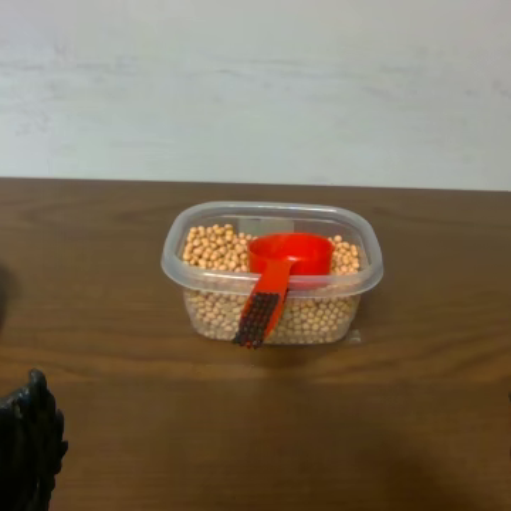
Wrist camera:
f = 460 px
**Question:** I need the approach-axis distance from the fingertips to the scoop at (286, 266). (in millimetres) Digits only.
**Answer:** 209

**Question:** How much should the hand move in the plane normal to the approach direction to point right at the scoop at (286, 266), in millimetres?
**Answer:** right by 5, then down by 67

